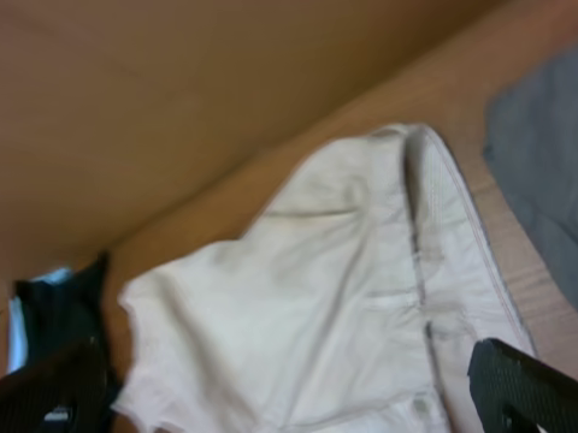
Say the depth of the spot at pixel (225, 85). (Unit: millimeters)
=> About 440 millimeters
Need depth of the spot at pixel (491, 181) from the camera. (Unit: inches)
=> About 14.8 inches
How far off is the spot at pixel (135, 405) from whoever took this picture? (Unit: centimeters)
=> About 59.2 centimeters
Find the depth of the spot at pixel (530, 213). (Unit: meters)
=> About 0.330 meters
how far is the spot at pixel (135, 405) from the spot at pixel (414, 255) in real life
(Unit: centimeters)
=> About 48.0 centimeters
